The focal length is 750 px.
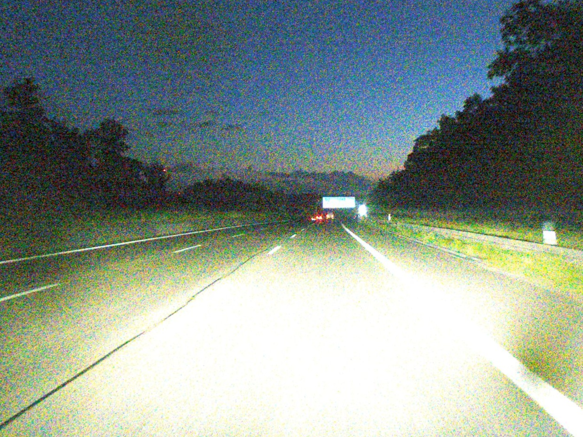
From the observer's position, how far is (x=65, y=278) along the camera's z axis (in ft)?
57.5

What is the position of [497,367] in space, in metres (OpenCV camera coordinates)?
(2.08, 1.44, 7.55)

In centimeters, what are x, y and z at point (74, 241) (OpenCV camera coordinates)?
(-888, 91, 3159)

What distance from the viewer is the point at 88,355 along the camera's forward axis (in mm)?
8287

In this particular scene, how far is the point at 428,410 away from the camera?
5901mm

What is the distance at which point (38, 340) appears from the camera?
30.8ft

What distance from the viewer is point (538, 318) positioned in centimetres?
1100

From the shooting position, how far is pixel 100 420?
5.71m

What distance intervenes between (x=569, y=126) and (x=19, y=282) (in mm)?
18187

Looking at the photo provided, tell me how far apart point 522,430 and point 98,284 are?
1231cm

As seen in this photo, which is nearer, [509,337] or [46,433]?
[46,433]

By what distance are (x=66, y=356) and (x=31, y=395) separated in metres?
1.71

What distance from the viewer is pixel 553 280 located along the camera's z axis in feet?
52.2

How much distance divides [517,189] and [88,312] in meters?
24.2

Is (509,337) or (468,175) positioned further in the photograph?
(468,175)

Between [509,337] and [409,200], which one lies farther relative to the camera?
[409,200]

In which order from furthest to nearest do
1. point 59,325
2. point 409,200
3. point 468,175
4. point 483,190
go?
point 409,200 > point 468,175 > point 483,190 > point 59,325

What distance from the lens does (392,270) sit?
64.6ft

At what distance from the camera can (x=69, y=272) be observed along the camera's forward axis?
755 inches

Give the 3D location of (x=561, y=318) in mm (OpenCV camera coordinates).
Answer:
(4027, 1416, 11040)

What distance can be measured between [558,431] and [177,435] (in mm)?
2743

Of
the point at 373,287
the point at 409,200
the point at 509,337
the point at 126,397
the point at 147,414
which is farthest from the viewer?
the point at 409,200

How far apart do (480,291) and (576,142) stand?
12.2 m
